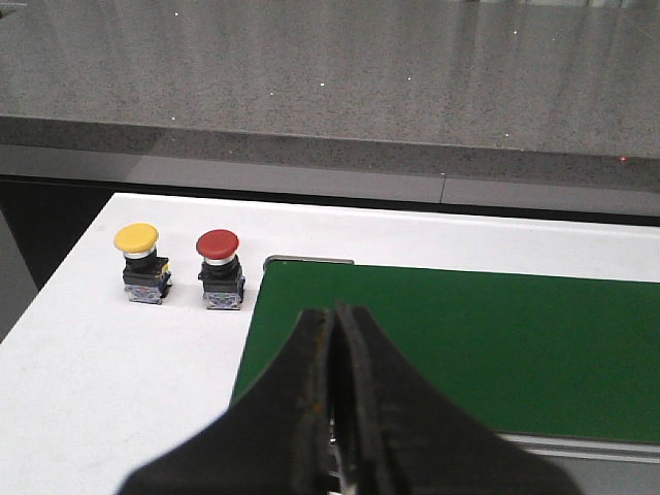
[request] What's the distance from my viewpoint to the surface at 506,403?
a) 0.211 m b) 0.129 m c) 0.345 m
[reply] c)
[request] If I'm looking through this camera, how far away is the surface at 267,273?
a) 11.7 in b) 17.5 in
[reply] b)
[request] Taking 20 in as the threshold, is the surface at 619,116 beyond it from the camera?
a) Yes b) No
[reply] a)
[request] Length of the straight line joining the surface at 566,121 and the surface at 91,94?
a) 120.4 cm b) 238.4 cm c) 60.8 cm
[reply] c)
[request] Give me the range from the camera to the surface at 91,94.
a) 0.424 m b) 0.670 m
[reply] b)
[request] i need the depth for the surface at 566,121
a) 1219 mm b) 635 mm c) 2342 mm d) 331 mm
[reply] b)
